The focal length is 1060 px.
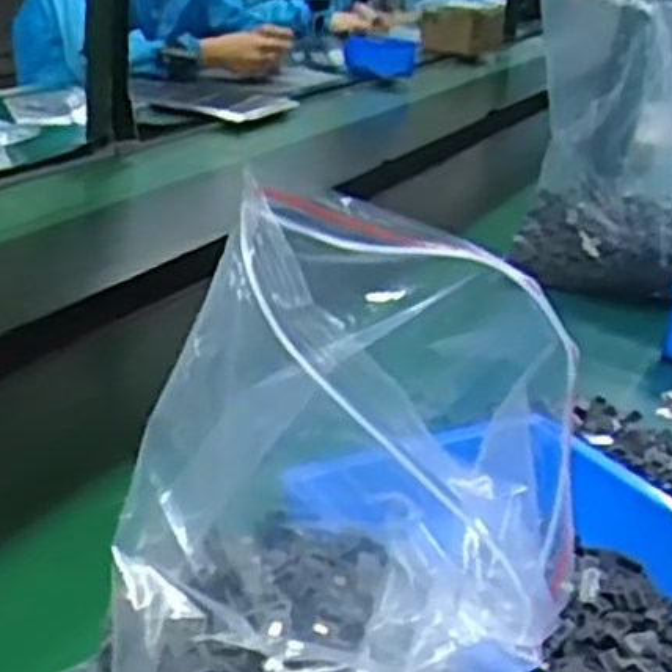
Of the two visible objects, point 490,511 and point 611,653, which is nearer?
point 490,511

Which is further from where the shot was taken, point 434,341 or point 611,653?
point 611,653

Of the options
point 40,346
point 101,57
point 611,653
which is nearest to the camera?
point 611,653

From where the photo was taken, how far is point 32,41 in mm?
2362

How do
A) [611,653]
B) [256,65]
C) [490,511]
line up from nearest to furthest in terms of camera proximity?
[490,511]
[611,653]
[256,65]

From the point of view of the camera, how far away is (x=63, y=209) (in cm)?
136.1

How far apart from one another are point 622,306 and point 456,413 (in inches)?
29.17

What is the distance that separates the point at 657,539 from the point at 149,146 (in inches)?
48.52

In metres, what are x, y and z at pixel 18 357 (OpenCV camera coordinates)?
(-0.233, 0.016, 0.784)

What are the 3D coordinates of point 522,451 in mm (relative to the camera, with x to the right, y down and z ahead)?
(79, 49, 446)

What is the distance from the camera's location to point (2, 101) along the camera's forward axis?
1.75 meters

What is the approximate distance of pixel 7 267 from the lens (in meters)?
1.20

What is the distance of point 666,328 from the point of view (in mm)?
1055

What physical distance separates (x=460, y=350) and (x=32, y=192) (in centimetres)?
98.4

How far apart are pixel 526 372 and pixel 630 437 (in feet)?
1.38

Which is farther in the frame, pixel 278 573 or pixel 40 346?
pixel 40 346

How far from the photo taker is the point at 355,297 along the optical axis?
40.7 centimetres

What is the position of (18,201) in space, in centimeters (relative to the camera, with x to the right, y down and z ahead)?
(-37.6, -15.8, 128.0)

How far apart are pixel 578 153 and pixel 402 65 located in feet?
4.04

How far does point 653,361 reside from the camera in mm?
1007

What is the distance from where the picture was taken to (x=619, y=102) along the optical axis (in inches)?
43.82

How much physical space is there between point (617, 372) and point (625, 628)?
17.29 inches

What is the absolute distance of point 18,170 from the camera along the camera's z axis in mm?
1359
